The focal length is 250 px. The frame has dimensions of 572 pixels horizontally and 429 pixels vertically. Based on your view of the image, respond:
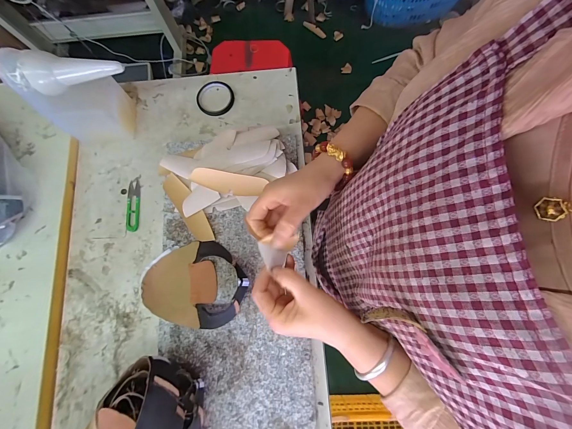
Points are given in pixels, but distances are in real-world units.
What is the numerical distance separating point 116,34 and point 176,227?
4.603ft

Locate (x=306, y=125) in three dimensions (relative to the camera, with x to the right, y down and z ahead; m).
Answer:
(0.109, -0.479, 1.364)

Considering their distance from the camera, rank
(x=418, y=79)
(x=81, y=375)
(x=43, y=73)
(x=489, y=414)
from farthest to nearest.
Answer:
1. (x=81, y=375)
2. (x=43, y=73)
3. (x=418, y=79)
4. (x=489, y=414)

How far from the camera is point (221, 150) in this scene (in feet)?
1.770

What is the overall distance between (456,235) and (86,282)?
0.686 meters

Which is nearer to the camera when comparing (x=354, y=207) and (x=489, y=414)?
(x=489, y=414)

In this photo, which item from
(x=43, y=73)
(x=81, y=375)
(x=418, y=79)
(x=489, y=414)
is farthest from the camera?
(x=81, y=375)

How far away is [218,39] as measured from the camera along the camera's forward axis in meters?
1.563

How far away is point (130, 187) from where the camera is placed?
59.3 cm

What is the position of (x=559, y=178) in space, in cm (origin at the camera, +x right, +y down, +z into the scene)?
(15.0, -2.0, 14.0)

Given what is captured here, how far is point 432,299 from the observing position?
0.164 metres

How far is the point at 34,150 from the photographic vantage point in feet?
1.996

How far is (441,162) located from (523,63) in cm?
6.7

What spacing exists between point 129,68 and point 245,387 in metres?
1.604

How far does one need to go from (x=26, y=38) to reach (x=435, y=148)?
210.1cm

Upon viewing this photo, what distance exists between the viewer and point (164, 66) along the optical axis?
1402 mm

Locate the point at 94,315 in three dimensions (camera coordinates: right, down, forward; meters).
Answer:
(-0.407, 0.214, 0.541)

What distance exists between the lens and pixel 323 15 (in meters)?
1.522

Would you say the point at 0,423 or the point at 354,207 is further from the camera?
the point at 0,423

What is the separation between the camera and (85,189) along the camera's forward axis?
1.960ft

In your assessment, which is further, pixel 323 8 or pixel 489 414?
pixel 323 8

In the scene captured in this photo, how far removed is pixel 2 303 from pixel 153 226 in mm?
339

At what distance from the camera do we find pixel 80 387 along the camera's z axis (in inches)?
20.31
